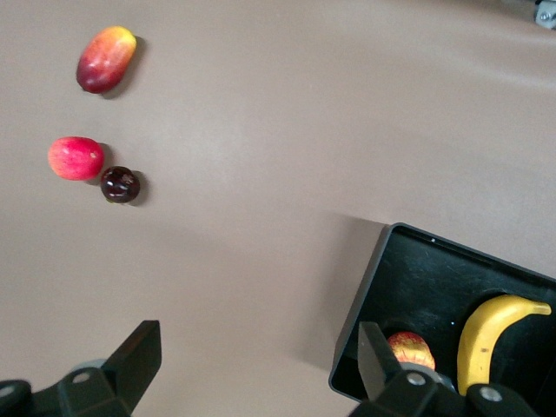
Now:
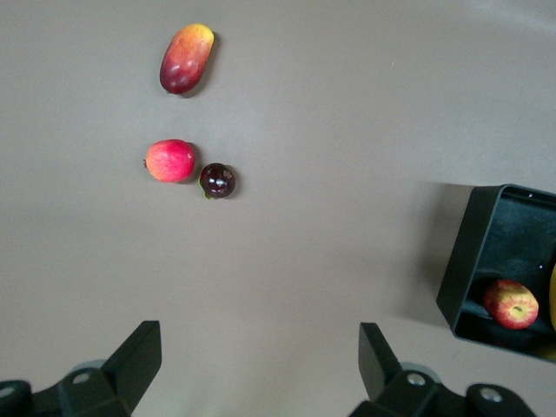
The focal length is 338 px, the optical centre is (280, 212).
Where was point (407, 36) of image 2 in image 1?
[327, 60]
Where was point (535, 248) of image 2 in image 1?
[446, 301]
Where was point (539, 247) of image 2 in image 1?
[450, 300]
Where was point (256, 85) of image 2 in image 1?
[174, 94]
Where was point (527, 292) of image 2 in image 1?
[425, 349]
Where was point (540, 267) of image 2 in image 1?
[452, 323]
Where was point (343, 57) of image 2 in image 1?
[262, 75]
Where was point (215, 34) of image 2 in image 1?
[140, 38]
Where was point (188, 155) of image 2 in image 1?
[92, 155]
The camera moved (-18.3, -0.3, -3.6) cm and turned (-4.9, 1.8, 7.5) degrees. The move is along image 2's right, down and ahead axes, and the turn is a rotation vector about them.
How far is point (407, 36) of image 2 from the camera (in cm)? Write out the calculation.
In image 1: (327, 60)
Lens distortion: small
With the camera's turn undone = (327, 60) rotated by (4.9, -1.8, -7.5) degrees = (295, 20)
Shift in x = 295 − 407 = -112 px
Pixels from centre = 295 − 280 = 15 px
Depth = (focal length × move right − pixels from centre × move ahead) ÷ shift = (338 × (-18.3) − 15 × (-3.6)) ÷ (-112) = (-6185.4 − (-54)) ÷ (-112) = -6131.4 ÷ (-112) = 54.7 cm
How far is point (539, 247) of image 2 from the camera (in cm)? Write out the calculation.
In image 1: (450, 300)
Lens distortion: small
With the camera's turn undone = (450, 300) rotated by (4.9, -1.8, -7.5) degrees = (442, 247)
Shift in x = 442 − 539 = -97 px
Pixels from centre = 442 − 280 = 162 px
Depth = (focal length × move right − pixels from centre × move ahead) ÷ shift = (338 × (-18.3) − 162 × (-3.6)) ÷ (-97) = (-6185.4 − (-583.2)) ÷ (-97) = -5602.2 ÷ (-97) = 57.8 cm
